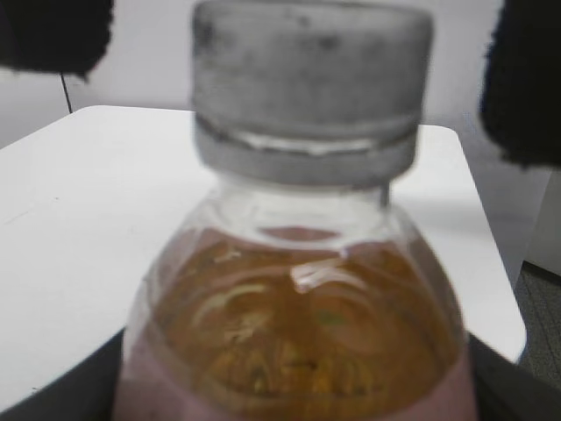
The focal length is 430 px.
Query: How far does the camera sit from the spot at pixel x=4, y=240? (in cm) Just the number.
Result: 36.2
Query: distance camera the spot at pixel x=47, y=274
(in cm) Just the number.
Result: 32.5
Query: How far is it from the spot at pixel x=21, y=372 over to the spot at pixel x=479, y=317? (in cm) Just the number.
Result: 28.2
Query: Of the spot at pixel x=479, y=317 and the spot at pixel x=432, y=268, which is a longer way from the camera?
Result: spot at pixel x=432, y=268
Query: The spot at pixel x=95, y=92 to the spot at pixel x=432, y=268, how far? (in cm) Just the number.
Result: 56.3
